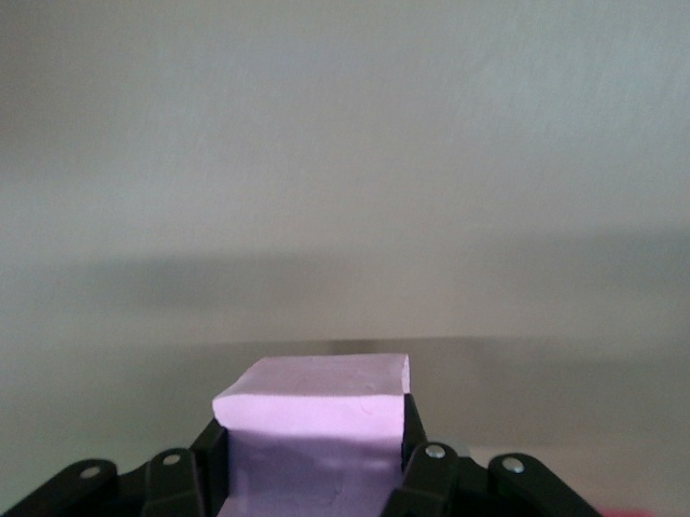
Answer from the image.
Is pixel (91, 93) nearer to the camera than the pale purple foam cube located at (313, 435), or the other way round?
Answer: The pale purple foam cube located at (313, 435), I think.
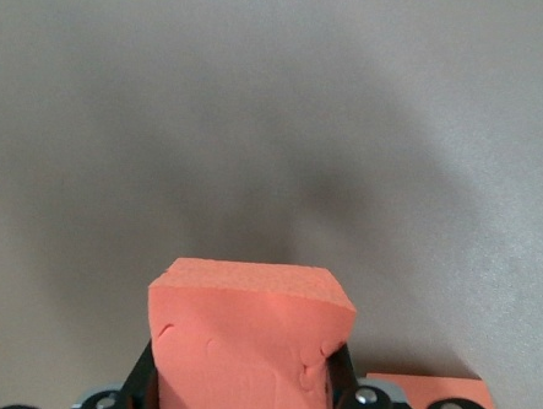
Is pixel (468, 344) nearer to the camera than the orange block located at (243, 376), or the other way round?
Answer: The orange block located at (243, 376), I think.
